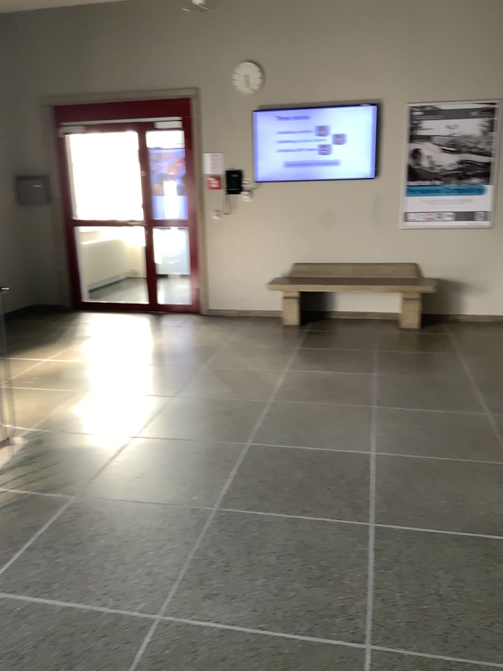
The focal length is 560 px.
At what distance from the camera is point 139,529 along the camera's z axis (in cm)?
238

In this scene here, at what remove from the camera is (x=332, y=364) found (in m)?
4.55

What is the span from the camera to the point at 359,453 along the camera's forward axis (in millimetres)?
3012

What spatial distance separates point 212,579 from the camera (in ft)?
6.77

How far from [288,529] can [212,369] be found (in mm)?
2280

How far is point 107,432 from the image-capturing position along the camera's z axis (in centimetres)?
336

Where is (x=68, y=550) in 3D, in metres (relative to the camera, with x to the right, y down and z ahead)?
(-0.74, 0.87, 2.26)

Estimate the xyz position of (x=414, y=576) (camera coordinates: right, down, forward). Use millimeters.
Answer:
(589, 886, 2047)

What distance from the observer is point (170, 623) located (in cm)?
185

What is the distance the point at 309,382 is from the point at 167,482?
5.41 ft

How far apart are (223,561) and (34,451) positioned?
1.51m

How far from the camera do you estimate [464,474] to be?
9.07ft

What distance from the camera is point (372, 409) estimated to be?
3.62m

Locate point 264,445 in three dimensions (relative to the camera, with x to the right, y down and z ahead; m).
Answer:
(0.07, 0.63, 3.13)

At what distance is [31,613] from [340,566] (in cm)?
111

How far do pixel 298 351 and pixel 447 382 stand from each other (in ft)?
4.46

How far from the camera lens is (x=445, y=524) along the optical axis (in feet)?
7.73

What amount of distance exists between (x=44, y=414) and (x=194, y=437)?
43.4 inches
